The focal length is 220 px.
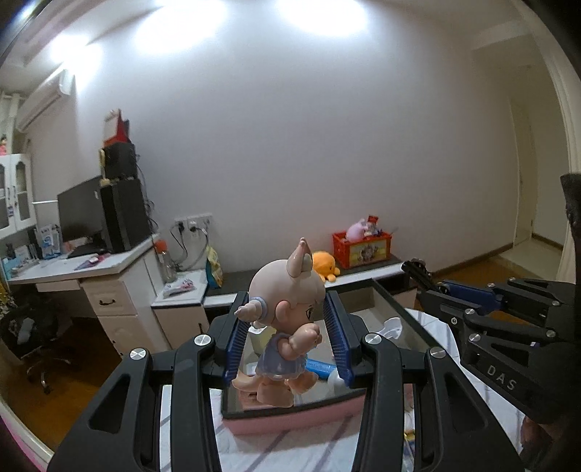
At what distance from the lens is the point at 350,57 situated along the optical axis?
3.627ft

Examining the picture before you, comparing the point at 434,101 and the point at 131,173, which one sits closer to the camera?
the point at 131,173

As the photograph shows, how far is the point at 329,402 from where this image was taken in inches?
7.22

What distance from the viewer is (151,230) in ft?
4.001

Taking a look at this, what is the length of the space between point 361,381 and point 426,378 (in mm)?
24

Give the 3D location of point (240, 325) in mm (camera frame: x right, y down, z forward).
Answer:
(-19, 37, 90)

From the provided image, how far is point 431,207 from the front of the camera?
1.480m

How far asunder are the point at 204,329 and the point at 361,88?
175.9 cm

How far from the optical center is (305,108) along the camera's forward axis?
1.185 m

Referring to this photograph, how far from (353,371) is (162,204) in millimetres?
1419

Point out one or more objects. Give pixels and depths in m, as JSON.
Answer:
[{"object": "pink box", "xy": [291, 421], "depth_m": 0.184}]

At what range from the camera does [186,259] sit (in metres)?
1.317

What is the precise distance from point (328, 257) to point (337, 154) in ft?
2.091

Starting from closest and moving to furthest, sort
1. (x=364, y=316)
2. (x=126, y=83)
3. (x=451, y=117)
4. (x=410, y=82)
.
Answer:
(x=364, y=316) < (x=126, y=83) < (x=410, y=82) < (x=451, y=117)

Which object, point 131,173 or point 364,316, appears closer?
point 364,316

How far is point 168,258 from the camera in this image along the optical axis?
1.210 meters

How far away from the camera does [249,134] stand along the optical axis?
1.187m

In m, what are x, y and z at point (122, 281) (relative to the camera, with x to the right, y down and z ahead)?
(-0.721, 0.187, 0.786)
